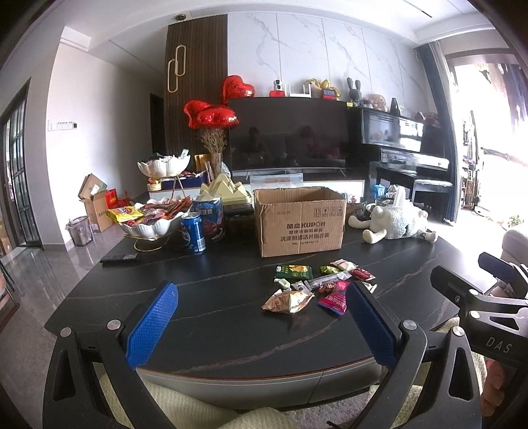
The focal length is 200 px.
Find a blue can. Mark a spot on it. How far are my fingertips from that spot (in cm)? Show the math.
Where the fingertips would meet: at (261, 277), depth: about 13.1 cm
Blue can: at (191, 221), depth: about 52.7 cm
Ahead = object depth - fingertip depth = 52.7 - 13.1 = 39.6 cm
Right of the fingertips: about -19.0 cm
Down from the fingertips: about -4.3 cm
Straight-line distance = sqrt(ahead^2 + right^2 + down^2) = sqrt(39.6^2 + (-19.0)^2 + (-4.3)^2) = 44.1 cm
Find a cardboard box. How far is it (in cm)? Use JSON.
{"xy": [296, 221], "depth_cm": 50.2}
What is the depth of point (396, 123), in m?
1.603
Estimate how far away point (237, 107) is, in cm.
162.7
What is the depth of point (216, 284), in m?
0.440
